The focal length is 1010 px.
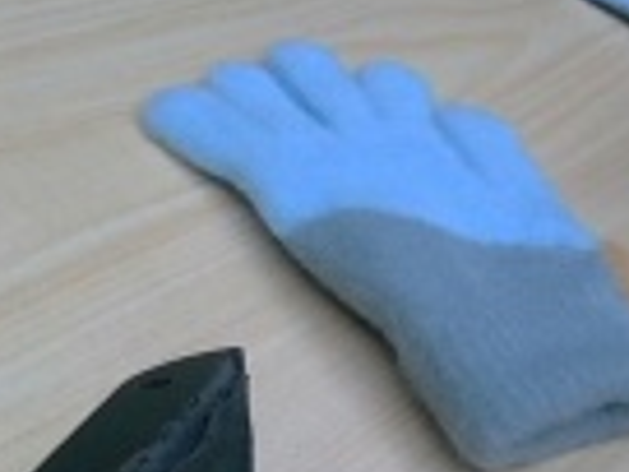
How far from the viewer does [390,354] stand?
0.668 feet

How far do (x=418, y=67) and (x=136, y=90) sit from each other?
3.23 inches

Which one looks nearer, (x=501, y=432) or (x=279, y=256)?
(x=501, y=432)

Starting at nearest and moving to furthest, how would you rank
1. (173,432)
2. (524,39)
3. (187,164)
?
(173,432), (187,164), (524,39)

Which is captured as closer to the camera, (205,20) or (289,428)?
(289,428)

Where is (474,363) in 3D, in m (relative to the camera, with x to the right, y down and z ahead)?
(0.029, 0.023, 0.181)

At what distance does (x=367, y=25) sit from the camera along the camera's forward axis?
0.998ft

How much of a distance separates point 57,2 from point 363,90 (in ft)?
0.26

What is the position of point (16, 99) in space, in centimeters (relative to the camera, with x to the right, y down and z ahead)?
(-6.4, -2.9, 24.3)

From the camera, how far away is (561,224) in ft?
0.76

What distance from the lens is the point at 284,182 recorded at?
0.731 feet

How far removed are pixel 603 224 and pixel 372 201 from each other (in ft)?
0.23

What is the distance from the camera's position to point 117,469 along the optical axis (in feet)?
0.25

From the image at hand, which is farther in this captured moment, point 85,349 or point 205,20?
point 205,20

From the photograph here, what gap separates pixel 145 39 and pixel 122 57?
0.01m

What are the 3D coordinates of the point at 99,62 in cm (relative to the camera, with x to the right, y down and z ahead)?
(-4.9, -4.1, 26.0)

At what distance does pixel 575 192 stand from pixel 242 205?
3.54 inches

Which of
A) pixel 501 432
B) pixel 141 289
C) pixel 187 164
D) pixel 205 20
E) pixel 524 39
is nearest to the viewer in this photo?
pixel 501 432

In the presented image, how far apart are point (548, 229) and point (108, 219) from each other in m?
0.10

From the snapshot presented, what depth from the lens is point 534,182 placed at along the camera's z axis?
245 millimetres

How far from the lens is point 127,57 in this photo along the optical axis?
265mm

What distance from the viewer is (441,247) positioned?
0.681 feet

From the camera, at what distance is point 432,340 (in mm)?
185
